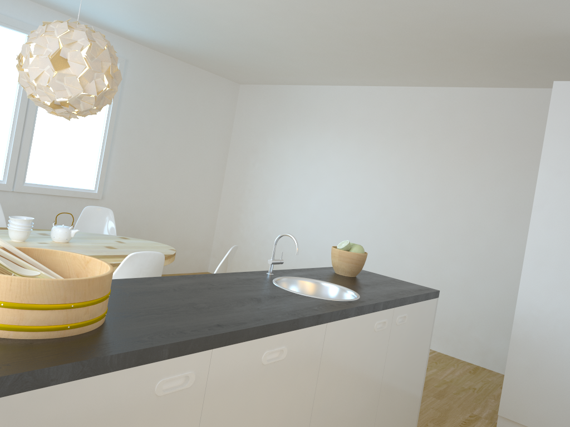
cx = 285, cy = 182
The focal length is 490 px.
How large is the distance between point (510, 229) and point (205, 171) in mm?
3841

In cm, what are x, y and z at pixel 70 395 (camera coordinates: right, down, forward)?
(-45, 45, 103)

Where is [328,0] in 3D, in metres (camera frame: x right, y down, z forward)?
(0.30, -1.26, 3.40)

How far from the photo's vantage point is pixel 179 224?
6440 mm

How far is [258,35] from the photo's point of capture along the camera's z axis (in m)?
4.51

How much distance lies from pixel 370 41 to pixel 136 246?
2.54 meters

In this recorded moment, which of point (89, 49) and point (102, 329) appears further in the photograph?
point (89, 49)

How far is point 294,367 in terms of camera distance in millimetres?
1700

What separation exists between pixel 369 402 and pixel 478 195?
125 inches

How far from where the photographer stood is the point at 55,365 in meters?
1.00

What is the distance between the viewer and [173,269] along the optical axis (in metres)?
6.47

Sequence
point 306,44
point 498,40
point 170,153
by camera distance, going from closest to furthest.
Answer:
point 498,40 < point 306,44 < point 170,153

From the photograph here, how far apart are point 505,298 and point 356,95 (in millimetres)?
2732

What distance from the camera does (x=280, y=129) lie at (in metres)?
6.47

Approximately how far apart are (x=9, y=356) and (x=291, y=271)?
171 centimetres

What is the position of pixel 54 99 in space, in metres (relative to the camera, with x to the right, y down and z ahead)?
(-1.43, -0.52, 3.05)

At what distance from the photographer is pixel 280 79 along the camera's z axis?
244 inches

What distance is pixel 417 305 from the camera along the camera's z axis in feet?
8.34

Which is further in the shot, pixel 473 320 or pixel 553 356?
pixel 473 320

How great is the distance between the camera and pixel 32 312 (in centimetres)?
111

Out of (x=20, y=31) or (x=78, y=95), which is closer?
(x=78, y=95)

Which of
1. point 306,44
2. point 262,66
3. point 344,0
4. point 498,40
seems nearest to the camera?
point 344,0

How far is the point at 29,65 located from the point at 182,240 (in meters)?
3.82
